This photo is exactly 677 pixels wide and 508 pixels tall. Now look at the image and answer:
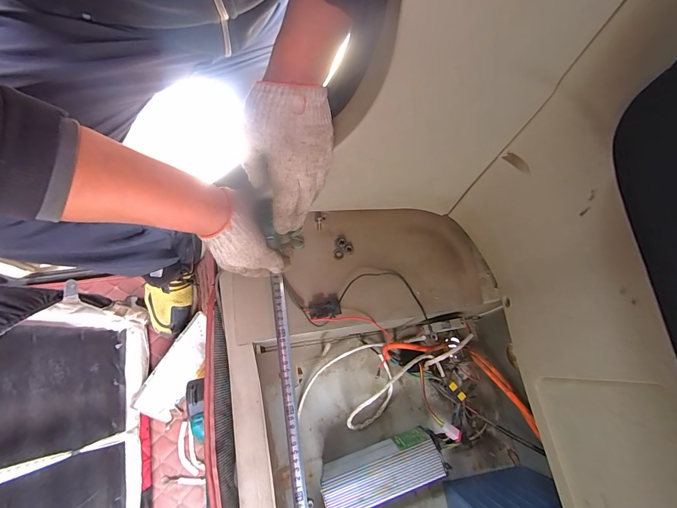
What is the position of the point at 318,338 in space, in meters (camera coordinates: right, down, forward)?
(-0.043, 0.181, 0.694)

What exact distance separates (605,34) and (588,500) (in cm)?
47.3

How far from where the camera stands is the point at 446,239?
1.746ft

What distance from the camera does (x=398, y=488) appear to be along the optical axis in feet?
1.73

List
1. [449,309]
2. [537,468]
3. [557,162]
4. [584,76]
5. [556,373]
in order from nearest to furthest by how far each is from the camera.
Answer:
[584,76]
[557,162]
[556,373]
[449,309]
[537,468]

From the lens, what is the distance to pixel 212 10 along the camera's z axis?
31.3cm

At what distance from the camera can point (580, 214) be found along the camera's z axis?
0.32 meters

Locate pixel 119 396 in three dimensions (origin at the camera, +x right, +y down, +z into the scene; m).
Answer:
(-0.418, 0.273, 0.621)

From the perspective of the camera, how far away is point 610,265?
0.997ft

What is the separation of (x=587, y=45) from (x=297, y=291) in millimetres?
406

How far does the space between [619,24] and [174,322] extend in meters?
0.78

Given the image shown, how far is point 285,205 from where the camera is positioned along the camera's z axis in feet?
1.15

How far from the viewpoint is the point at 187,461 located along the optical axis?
0.64 metres

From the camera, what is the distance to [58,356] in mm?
522

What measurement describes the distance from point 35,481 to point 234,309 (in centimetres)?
36.0

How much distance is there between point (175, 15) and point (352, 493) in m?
0.68

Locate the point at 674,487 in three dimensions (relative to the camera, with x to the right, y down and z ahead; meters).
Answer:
(0.299, 0.207, 0.288)

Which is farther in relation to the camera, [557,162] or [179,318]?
[179,318]

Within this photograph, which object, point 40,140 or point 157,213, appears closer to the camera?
point 40,140

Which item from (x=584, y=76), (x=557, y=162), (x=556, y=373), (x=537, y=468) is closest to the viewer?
(x=584, y=76)

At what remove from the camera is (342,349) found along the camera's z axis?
2.238ft

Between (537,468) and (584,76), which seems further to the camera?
(537,468)

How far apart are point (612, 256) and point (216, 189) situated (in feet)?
1.36
